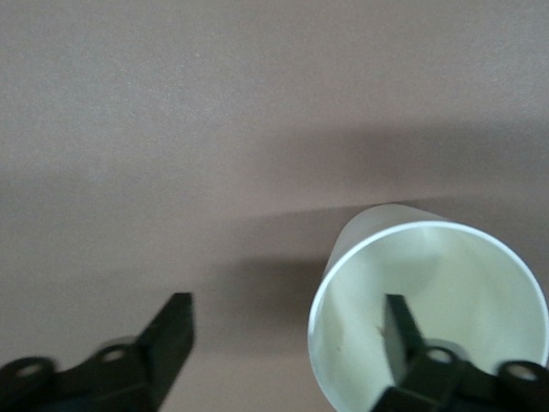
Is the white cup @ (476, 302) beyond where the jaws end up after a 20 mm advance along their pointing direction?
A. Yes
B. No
B
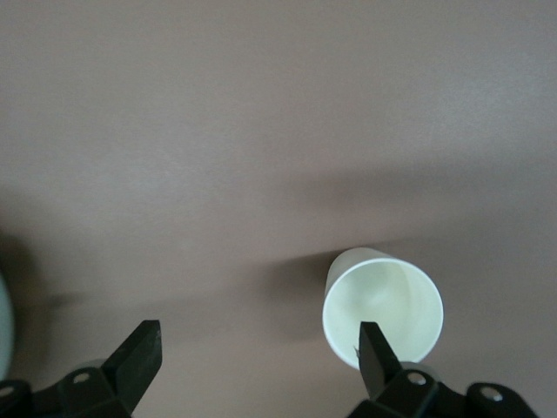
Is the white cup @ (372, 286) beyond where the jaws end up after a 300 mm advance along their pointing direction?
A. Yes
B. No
B
